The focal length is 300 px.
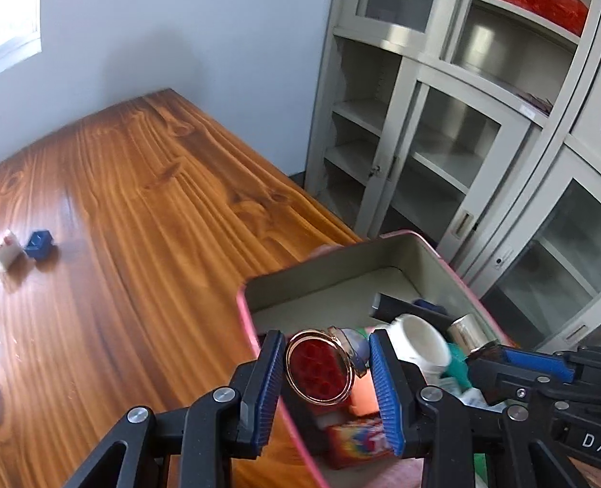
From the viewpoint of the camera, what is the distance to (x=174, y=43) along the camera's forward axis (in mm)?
640

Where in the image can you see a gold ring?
(319, 372)

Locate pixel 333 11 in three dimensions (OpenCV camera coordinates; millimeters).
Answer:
(98, -856, 830)

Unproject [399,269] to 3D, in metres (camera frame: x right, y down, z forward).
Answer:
(0.107, 0.027, 0.308)

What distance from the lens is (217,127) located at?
0.503 meters

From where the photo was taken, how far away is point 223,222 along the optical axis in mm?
334

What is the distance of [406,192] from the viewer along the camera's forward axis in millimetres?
1150

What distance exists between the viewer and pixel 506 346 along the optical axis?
0.463 ft

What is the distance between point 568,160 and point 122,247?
0.904m

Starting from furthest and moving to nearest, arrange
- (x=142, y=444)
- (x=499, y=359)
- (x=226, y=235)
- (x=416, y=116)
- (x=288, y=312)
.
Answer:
(x=416, y=116) > (x=226, y=235) > (x=288, y=312) > (x=499, y=359) > (x=142, y=444)

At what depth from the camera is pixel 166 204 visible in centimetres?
34.8

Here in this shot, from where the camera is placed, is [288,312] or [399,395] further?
[288,312]

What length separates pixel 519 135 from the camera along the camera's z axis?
576 mm

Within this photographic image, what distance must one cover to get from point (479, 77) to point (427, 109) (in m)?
0.254

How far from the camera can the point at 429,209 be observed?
1111mm

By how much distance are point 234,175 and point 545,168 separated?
730 millimetres

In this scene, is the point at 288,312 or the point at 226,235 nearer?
the point at 288,312

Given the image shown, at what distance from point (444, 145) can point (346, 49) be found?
549 mm
